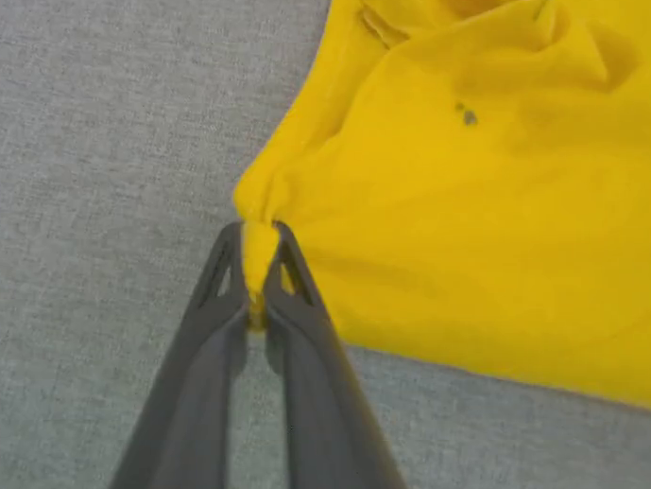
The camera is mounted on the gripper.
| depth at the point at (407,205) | 14.6 cm. |
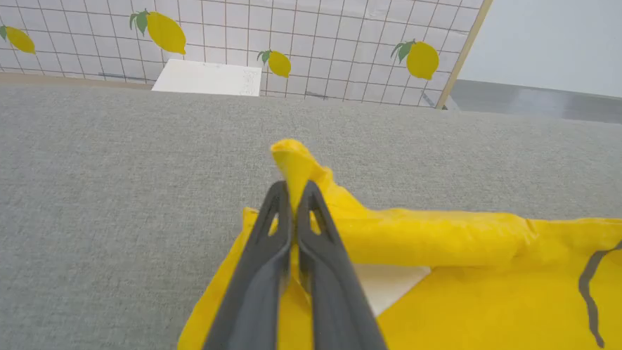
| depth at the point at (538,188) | 27.4 cm. |
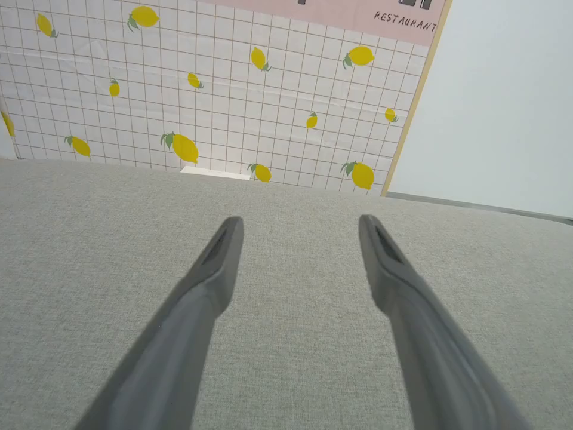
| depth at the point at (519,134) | 108.1 cm. |
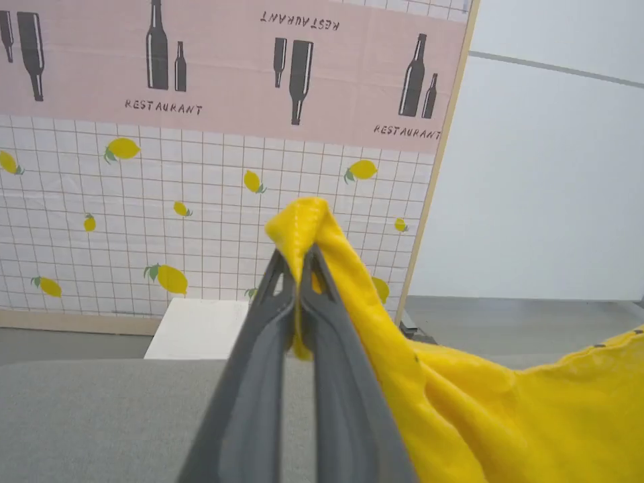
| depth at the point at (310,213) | 10.1 cm. |
